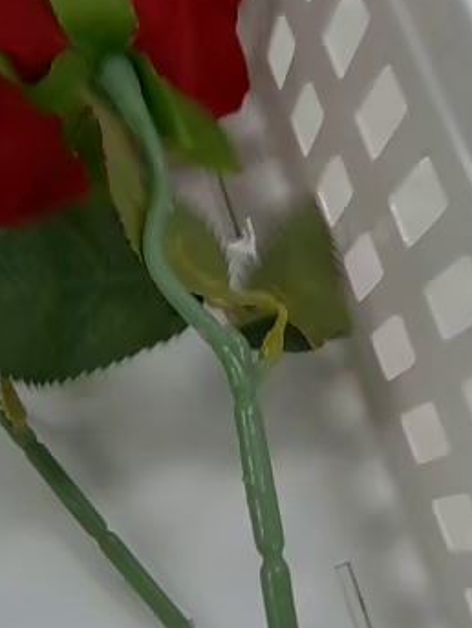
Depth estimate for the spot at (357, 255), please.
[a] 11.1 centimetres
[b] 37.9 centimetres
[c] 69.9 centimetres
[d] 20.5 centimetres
d
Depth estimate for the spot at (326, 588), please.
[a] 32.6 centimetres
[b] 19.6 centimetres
b
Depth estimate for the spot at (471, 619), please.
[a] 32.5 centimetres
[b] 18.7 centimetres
b
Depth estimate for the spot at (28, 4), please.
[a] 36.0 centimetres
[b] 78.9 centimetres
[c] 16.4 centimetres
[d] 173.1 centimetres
c
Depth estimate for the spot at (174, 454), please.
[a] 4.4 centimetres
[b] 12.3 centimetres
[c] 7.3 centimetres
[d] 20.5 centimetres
d
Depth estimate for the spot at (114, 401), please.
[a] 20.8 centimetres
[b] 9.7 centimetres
a
